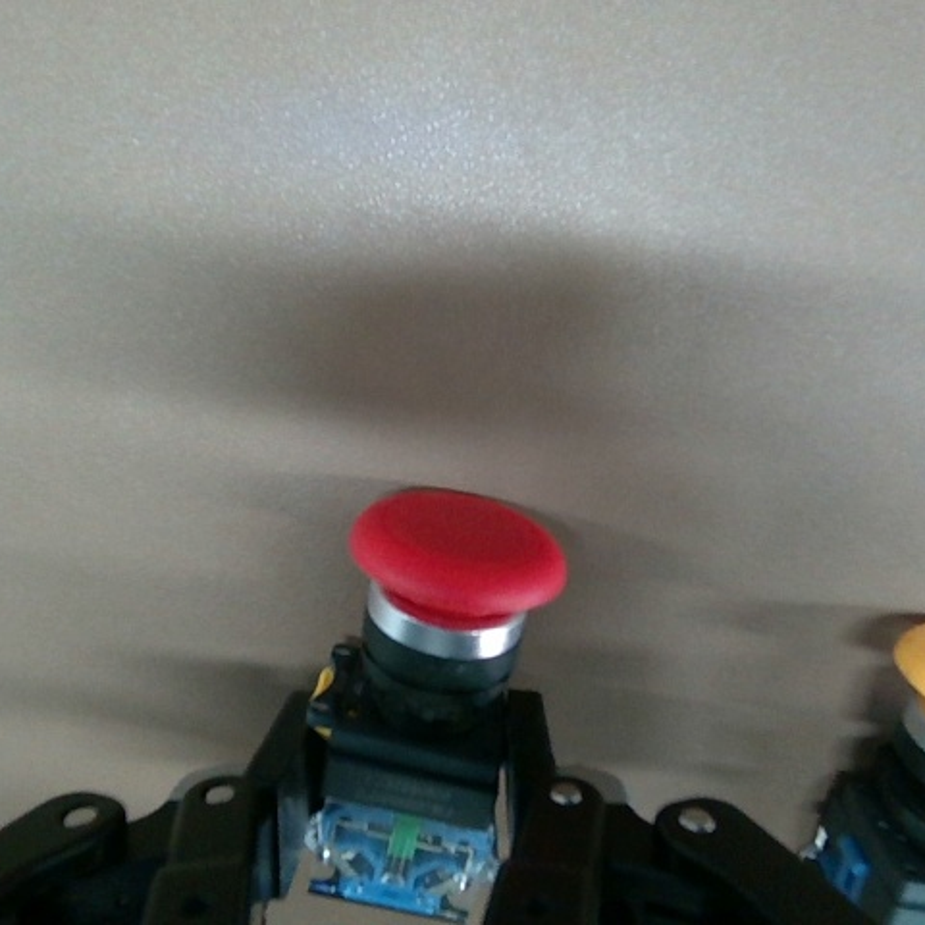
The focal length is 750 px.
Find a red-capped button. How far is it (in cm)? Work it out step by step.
Pixel: (459, 559)
Opposite edges: (355, 526), (557, 593)
Apparent size = √((557 − 355)² + (593 − 526)²) = 213 px
Physical size ≈ 3.7 cm
Depth = focal length × physical size ÷ apparent size = 750 × 3.7 ÷ 213 = 13.0 cm
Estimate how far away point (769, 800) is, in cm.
16.6
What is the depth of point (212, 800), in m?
0.12
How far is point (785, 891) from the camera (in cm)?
9.4
